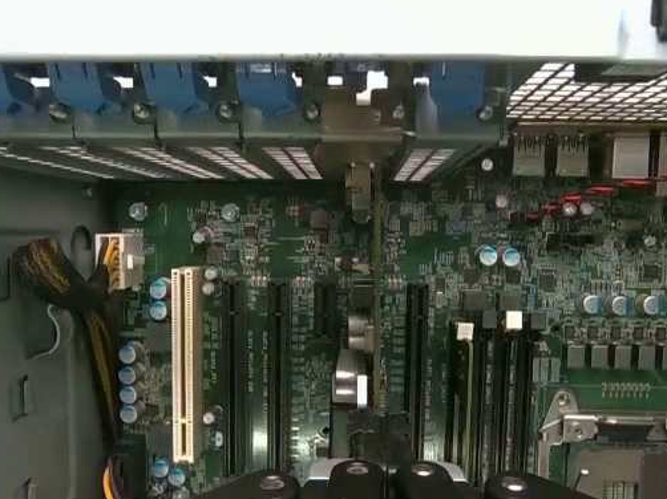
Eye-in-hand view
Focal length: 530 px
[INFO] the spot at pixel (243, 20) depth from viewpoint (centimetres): 8
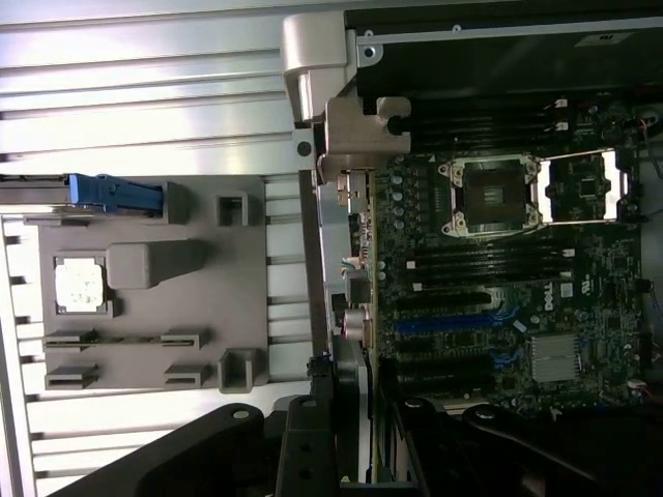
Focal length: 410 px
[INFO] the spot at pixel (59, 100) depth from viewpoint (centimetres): 39
